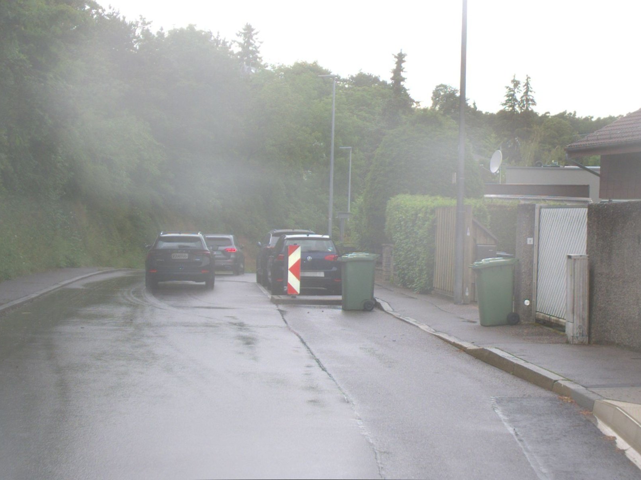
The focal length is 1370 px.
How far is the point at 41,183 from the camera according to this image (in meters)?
45.1

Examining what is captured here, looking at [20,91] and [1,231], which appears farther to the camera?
[1,231]

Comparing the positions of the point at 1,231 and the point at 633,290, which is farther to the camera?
the point at 1,231

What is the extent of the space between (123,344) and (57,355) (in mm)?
1567

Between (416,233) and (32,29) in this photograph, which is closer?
(32,29)

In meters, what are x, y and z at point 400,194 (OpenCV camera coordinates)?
(2.21, -1.24, 37.99)

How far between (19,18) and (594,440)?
17.2m

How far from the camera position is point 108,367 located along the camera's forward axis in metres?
15.1

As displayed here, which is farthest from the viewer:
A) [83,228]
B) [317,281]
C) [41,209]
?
[83,228]

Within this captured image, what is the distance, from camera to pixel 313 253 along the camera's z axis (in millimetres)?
27806

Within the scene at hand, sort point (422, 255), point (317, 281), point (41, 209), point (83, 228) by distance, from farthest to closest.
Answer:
point (83, 228) → point (41, 209) → point (422, 255) → point (317, 281)

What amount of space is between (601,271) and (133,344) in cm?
612

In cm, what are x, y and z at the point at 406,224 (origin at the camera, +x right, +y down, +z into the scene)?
(215, -38, 3421)

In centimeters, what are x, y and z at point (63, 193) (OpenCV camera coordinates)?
(-921, -167, 4896)

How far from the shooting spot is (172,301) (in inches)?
1095

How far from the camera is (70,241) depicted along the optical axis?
4751 centimetres

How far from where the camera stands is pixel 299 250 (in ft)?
91.1

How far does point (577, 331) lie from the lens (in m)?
17.8

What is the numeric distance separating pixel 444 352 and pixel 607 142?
25.3 m

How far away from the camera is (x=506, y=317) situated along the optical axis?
21.6m

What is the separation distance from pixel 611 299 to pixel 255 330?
11.7m

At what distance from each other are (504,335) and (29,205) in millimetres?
25630

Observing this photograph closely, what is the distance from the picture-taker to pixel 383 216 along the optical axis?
38.6 metres
